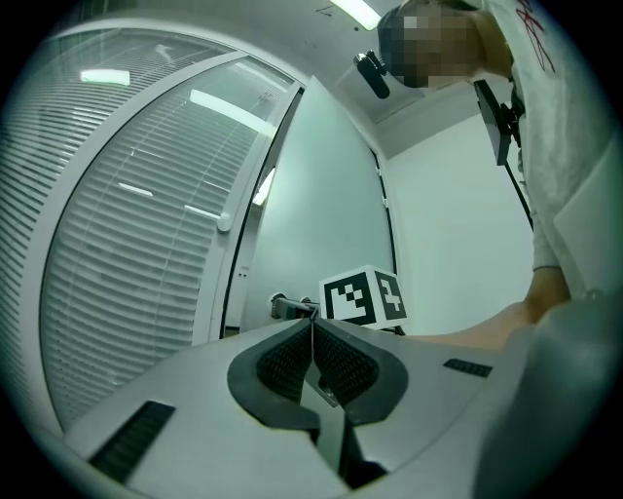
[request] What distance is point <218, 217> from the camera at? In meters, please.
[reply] Approximately 0.284 m
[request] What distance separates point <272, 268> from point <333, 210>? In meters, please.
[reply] Approximately 0.329 m
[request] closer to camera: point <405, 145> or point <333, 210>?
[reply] Point <333, 210>
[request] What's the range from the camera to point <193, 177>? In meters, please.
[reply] Approximately 0.263 m
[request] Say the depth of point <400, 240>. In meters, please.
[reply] Approximately 0.899 m
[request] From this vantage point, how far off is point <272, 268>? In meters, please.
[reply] Approximately 0.341 m
